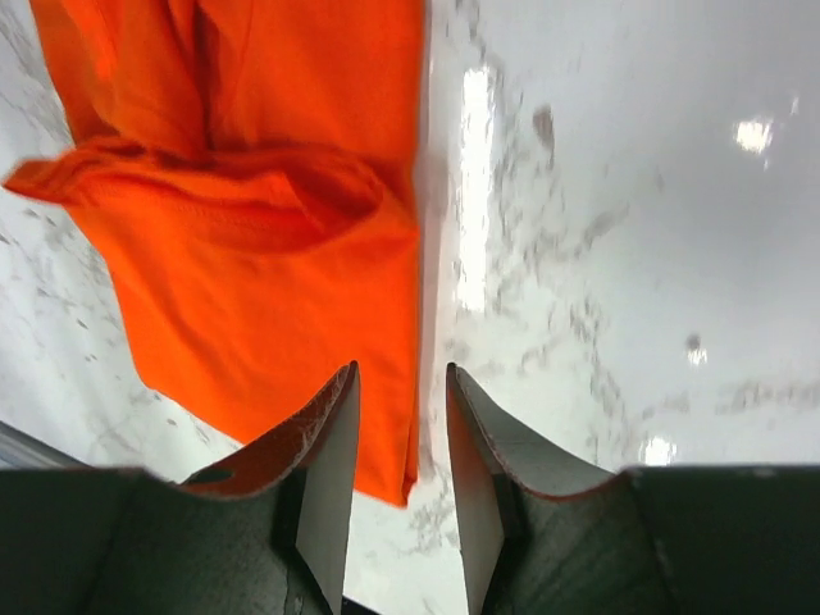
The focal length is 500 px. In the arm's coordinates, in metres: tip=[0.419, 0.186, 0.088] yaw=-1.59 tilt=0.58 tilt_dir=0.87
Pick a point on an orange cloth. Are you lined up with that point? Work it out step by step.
Orange cloth: at (235, 176)
Where the gripper would land: (485, 278)
Offset right in the picture ≈ -0.105 m
Offset up in the picture ≈ 0.037 m
Picture right, in the arm's axes = (cos(yaw), sin(yaw)) = (cos(-1.59), sin(-1.59)) = (-0.019, -1.000)
Picture up, in the arm's axes = (-sin(yaw), cos(yaw)) = (1.000, -0.019)
Move = offset right × picture right + offset up × picture up = -0.105 × (-0.019, -1.000) + 0.037 × (1.000, -0.019) = (0.039, 0.104) m
Target = tip + move = (0.419, 0.186) + (0.039, 0.104) = (0.458, 0.290) m
Length of the move = √(0.039² + 0.104²) = 0.111 m
Lined up (within 0.02 m)? 0.111 ≥ 0.02, so no
